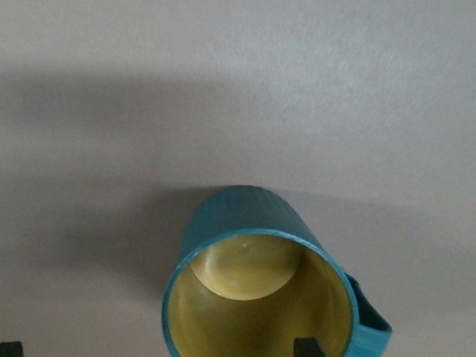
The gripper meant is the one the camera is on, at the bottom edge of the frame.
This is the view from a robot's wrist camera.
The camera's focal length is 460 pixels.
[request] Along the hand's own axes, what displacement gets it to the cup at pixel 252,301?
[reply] Right: 0.050 m, down: 0.030 m, forward: 0.115 m
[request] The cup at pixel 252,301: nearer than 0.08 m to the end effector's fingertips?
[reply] No
